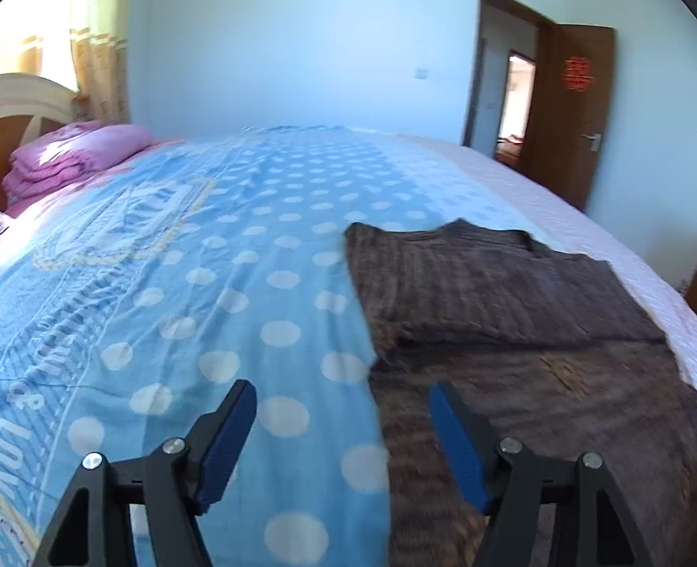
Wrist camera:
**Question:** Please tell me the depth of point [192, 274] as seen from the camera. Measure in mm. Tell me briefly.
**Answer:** Estimated at 272 mm.

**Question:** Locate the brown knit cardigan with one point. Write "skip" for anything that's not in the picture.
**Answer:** [524, 346]

